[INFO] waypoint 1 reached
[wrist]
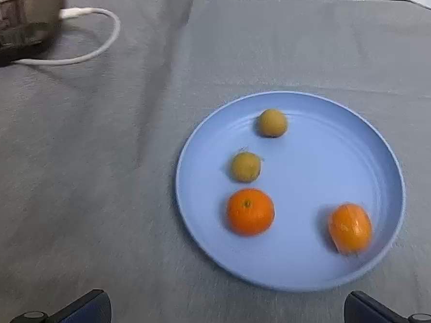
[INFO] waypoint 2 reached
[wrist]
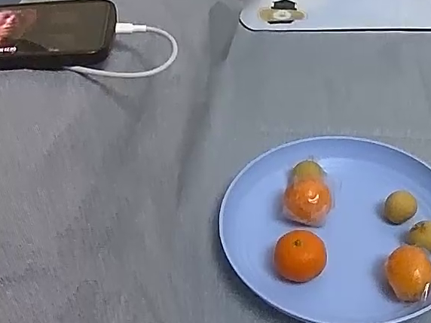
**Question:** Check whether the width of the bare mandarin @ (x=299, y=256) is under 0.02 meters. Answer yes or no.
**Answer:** No

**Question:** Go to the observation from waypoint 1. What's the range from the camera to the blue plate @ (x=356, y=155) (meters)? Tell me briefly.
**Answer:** Maybe 0.326 meters.

